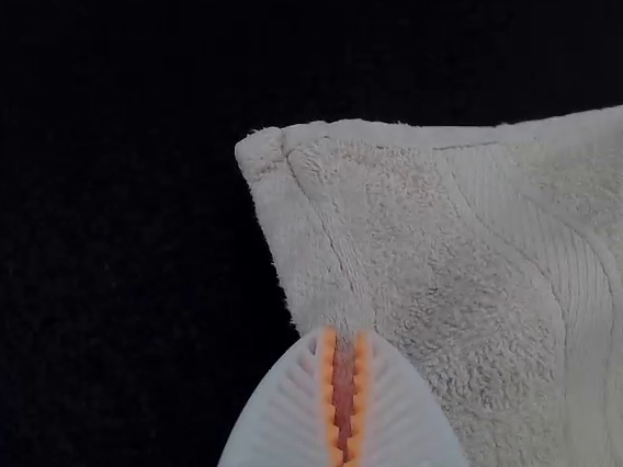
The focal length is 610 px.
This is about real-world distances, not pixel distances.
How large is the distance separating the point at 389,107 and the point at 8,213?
0.128 meters

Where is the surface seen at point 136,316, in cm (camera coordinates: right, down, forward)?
(-4.7, 2.2, 15.4)

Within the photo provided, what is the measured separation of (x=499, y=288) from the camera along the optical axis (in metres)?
0.144

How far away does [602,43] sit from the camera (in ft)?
0.768

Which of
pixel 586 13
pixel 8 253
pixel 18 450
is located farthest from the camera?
pixel 586 13

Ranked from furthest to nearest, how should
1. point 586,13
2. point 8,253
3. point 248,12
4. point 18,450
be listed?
point 586,13, point 248,12, point 8,253, point 18,450

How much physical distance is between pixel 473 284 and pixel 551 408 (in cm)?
3.8

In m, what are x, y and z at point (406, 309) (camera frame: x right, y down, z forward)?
(0.022, 0.018, 0.140)

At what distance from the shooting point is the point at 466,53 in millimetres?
214

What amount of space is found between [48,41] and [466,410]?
0.189m

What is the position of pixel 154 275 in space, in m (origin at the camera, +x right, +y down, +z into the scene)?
(-0.043, 0.011, 0.160)

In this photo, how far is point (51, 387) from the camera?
0.460 ft

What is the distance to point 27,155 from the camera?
0.171 m

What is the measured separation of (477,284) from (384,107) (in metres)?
0.076

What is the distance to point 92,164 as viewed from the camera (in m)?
0.172

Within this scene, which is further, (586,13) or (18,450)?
(586,13)

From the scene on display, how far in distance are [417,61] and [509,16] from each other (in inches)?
2.33

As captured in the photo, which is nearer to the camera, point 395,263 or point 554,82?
point 395,263

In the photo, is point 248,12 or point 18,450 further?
point 248,12

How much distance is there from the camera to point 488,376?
0.445 ft

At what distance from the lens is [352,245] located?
0.146 meters

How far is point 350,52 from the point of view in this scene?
0.206 m

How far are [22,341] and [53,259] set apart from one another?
2.6cm
